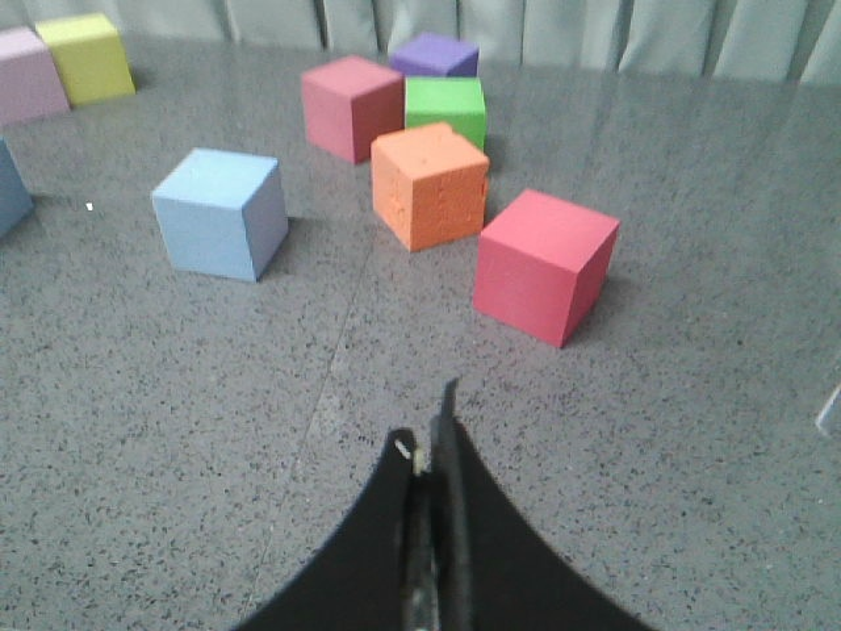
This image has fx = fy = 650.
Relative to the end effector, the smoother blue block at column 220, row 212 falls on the left.
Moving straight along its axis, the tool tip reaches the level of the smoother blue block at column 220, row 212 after 28.7 cm.
